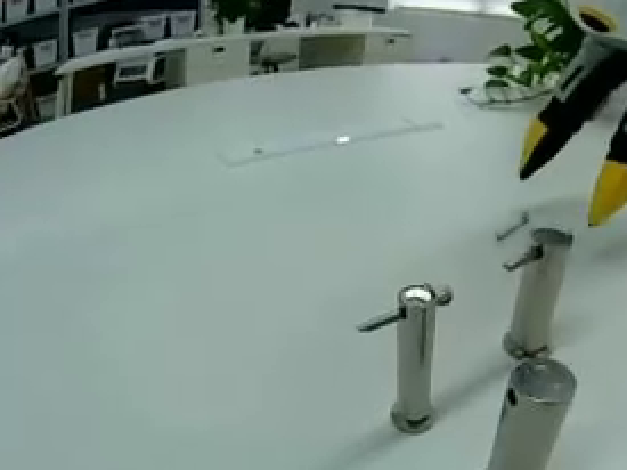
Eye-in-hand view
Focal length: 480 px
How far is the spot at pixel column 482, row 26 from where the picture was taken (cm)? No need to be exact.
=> 317 centimetres
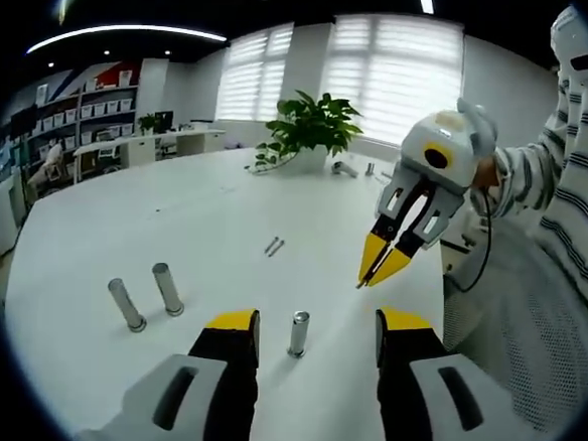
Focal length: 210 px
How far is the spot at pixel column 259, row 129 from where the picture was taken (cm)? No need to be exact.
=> 322 centimetres
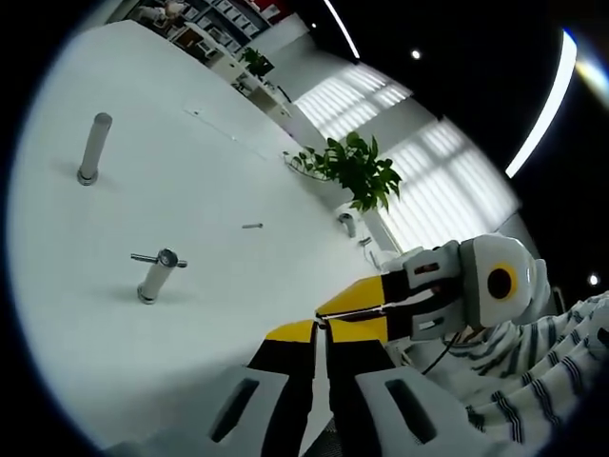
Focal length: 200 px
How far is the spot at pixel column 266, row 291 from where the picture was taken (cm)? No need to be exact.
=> 25 centimetres
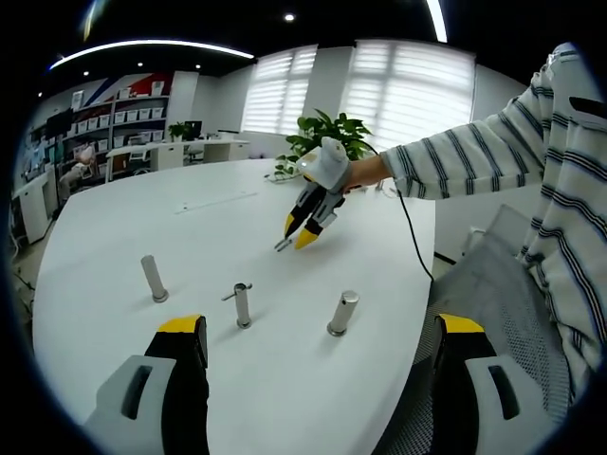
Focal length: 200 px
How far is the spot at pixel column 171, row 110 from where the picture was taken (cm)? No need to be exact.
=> 326 centimetres
